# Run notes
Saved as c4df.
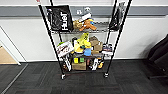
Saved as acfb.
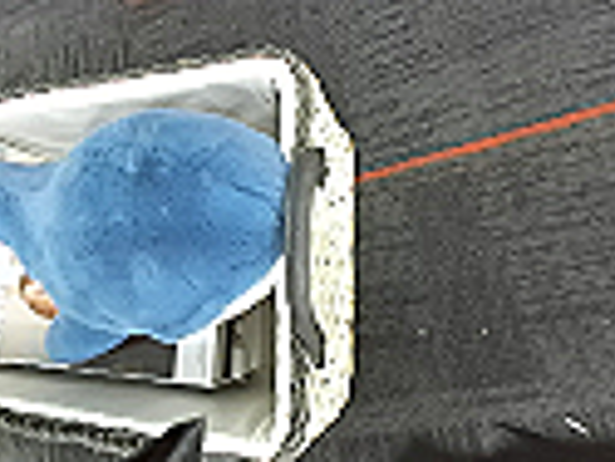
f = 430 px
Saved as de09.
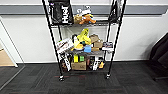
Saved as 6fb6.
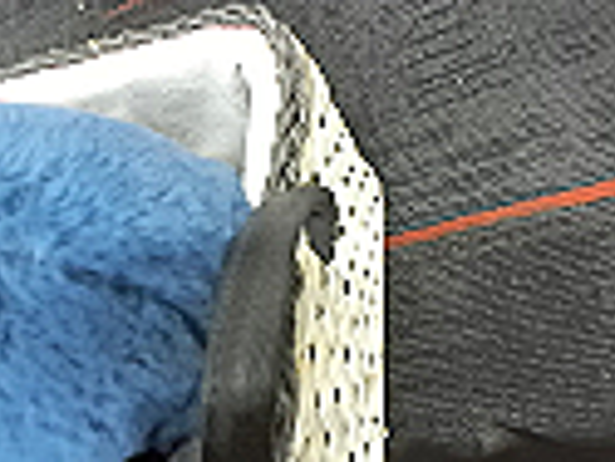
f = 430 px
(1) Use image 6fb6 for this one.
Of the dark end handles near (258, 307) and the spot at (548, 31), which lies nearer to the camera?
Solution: dark end handles near (258, 307)
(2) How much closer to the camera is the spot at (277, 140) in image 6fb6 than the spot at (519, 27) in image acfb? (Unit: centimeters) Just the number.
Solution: 27.8
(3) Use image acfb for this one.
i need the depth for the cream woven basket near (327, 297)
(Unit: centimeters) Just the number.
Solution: 34.2
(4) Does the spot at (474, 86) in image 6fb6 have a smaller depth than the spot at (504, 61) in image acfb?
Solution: yep
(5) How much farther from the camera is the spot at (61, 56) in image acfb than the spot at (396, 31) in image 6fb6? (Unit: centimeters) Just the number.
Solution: 24.2
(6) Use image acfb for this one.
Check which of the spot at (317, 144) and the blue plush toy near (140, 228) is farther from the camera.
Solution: spot at (317, 144)
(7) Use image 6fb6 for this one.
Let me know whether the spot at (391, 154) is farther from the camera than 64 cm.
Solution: nope
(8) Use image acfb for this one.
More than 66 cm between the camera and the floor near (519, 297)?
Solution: nope
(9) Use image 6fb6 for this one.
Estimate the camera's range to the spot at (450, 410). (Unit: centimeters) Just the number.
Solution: 25.7
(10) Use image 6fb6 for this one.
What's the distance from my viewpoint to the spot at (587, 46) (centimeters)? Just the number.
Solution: 28.6
